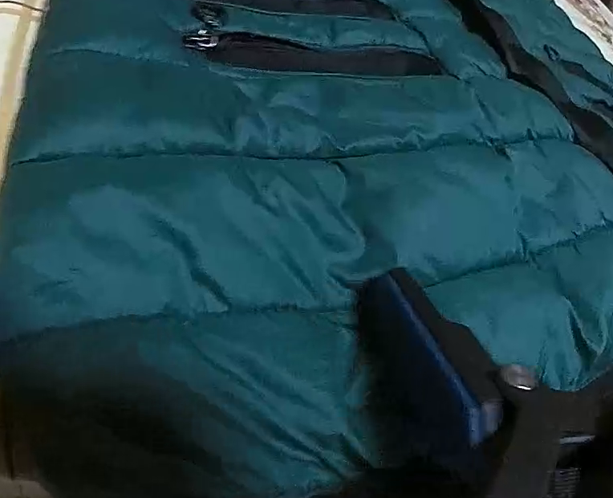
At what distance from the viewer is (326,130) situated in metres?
0.143

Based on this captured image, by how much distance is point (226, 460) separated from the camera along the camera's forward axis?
0.290ft

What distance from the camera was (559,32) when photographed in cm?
35.8

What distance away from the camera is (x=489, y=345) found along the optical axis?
0.400 ft

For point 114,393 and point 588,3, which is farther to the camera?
point 588,3

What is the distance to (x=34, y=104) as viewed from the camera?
11.5 centimetres

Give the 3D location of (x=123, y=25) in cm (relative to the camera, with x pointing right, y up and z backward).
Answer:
(-5.7, 7.1, -13.7)

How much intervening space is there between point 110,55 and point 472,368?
0.126 m

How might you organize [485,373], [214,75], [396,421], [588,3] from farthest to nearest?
[588,3] > [214,75] > [396,421] > [485,373]

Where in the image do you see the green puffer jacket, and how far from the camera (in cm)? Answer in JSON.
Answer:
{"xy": [277, 119], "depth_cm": 13.8}

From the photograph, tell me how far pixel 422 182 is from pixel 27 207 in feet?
0.350

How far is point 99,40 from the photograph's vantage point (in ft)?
0.428

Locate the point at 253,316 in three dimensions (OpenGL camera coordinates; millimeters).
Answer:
(-11, -15, -106)

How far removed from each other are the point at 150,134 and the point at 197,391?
66mm

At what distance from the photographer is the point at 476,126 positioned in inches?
6.60

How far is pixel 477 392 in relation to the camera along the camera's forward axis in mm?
78

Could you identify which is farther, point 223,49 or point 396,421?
point 223,49

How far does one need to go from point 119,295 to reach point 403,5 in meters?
0.198
